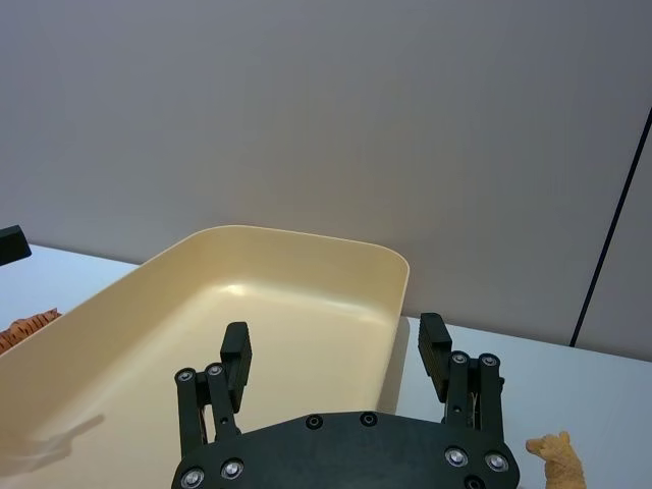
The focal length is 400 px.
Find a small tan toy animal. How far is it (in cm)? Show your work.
Location: (555, 459)
Edges: (544, 469), (577, 455)
Apparent size = √((577 − 544)² + (469 − 455)²) = 36 px
Real size ≈ 2.0 cm
Depth = focal length × real size ÷ apparent size = 400 × 2.0 ÷ 36 = 22.2 cm
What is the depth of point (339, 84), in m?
0.39
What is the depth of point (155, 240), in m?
0.53
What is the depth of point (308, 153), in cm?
42.2
